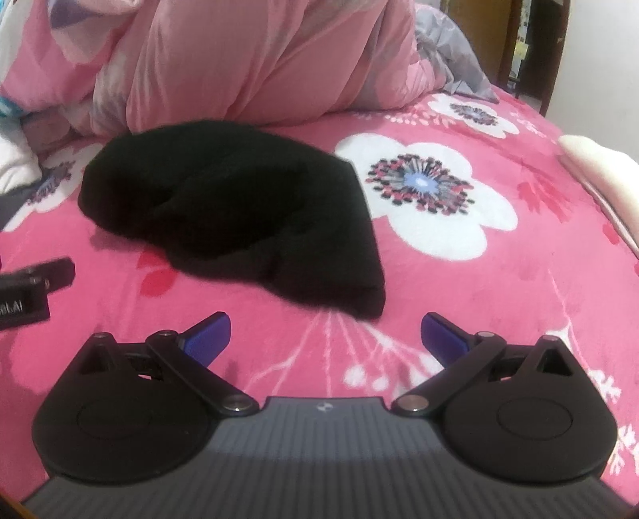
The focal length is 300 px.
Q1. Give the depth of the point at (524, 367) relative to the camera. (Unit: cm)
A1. 6.7

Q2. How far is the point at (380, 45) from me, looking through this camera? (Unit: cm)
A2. 35.7

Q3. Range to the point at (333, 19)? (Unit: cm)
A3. 27.0

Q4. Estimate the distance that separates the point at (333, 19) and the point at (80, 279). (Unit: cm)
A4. 38.9

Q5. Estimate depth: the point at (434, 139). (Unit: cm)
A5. 42.0

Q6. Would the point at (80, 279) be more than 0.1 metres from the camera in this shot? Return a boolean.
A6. True

